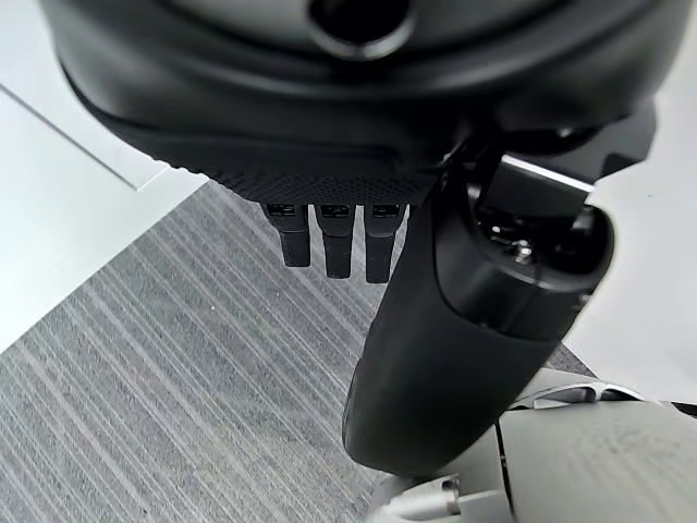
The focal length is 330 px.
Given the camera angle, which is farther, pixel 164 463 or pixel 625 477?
pixel 164 463

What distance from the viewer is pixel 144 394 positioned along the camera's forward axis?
1.891ft

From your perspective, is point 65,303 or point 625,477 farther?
point 65,303

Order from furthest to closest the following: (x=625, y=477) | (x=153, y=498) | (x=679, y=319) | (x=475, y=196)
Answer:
(x=153, y=498)
(x=679, y=319)
(x=625, y=477)
(x=475, y=196)

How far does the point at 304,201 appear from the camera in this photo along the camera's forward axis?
8.6cm

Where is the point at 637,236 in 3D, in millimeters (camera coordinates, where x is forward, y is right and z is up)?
(313, 258, 35)

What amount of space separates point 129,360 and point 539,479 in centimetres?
68.3

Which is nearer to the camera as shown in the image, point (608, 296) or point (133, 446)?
point (608, 296)

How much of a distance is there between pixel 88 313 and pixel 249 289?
0.29 metres

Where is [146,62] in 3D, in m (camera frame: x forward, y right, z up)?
(0.044, -0.029, 0.028)

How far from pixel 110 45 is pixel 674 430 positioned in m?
0.17

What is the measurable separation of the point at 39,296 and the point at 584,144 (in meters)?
0.80

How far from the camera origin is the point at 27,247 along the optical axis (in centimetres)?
48.2

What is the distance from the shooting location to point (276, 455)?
1.858 feet

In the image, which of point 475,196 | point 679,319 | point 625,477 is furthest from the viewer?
point 679,319

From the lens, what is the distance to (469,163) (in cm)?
6.0

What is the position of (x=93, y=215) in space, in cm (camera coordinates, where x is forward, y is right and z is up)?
(51.8, -42.8, 9.2)

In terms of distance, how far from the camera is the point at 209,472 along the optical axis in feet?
1.83

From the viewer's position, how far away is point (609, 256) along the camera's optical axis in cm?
5.7

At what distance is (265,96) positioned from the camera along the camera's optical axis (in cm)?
4.7

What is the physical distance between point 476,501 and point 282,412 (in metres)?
0.54

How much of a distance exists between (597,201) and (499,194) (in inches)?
13.19

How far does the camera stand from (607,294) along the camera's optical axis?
15.66 inches
